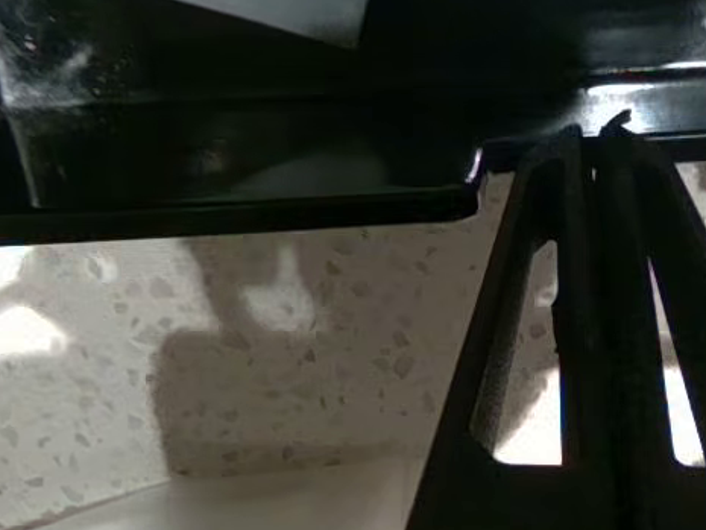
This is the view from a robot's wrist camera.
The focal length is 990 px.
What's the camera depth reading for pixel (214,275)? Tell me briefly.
185 mm from the camera.
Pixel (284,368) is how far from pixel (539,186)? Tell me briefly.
Around 83 mm.
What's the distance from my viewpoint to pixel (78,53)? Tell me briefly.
The depth is 169 mm.
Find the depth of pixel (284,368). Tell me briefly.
Pixel (284,368) sits about 191 mm away.
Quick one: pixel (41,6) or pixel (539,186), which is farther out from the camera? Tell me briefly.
I'd go with pixel (41,6).
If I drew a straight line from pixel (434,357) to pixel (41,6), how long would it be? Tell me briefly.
Somewhere around 91 mm.
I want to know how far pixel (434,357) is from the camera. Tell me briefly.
Looks like 187 mm.
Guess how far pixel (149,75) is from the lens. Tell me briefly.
I'd estimate 169 mm.
